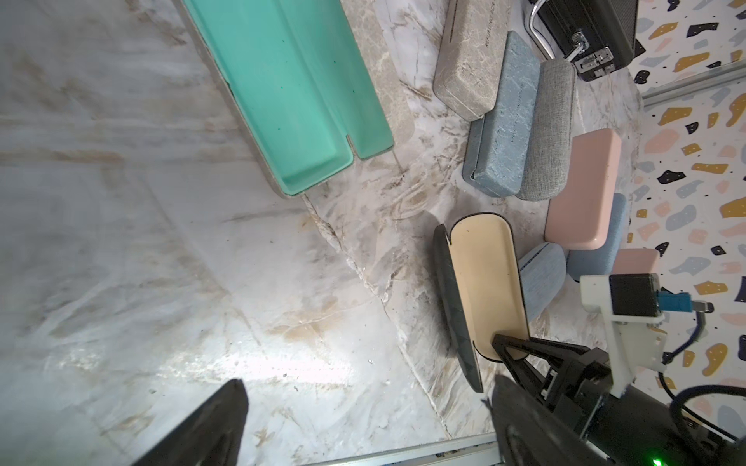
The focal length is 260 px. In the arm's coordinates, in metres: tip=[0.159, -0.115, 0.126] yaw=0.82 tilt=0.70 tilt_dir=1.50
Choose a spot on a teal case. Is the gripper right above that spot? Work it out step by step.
Teal case: at (283, 47)
Going straight down, the gripper lands at: (281, 308)
Gap right in the picture ≈ 0.005 m
Gap up in the picture ≈ 0.174 m
Picture right, in the arm's axes = (cos(yaw), sin(yaw)) = (cos(0.82), sin(0.82)) = (0.682, 0.731)
Picture up, in the arm's axes = (-sin(yaw), cos(yaw)) = (-0.731, 0.682)
Move = gap right × picture right + gap up × picture up = 0.005 × (0.682, 0.731) + 0.174 × (-0.731, 0.682) = (-0.124, 0.122) m
Goal = tip + move = (0.159, -0.115) + (-0.124, 0.122) = (0.035, 0.007) m
Distance to move = √((-0.124)² + 0.122²) = 0.174 m
Lined up (within 0.02 m)? 0.174 ≥ 0.02, so no
